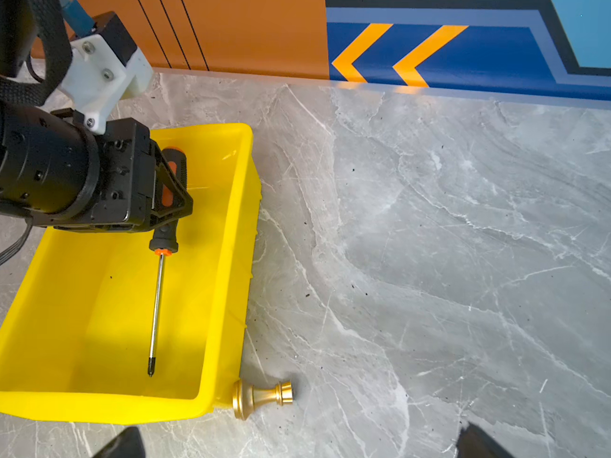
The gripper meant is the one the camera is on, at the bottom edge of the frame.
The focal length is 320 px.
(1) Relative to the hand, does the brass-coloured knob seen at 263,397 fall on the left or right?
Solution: left
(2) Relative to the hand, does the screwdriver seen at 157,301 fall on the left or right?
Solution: left
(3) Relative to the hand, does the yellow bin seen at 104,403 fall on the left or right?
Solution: left
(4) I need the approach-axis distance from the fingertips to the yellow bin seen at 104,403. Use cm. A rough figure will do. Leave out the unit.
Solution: 9
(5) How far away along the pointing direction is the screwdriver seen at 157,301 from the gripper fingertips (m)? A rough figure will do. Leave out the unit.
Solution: 0.18
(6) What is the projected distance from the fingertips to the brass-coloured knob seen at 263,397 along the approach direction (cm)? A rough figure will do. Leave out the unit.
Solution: 12
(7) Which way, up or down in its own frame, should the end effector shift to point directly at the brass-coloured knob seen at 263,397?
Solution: down
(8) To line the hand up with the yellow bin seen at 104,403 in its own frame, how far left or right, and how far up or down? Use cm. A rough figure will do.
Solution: left: 13, down: 8
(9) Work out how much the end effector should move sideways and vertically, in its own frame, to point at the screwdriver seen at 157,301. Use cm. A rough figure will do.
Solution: left: 13, down: 7
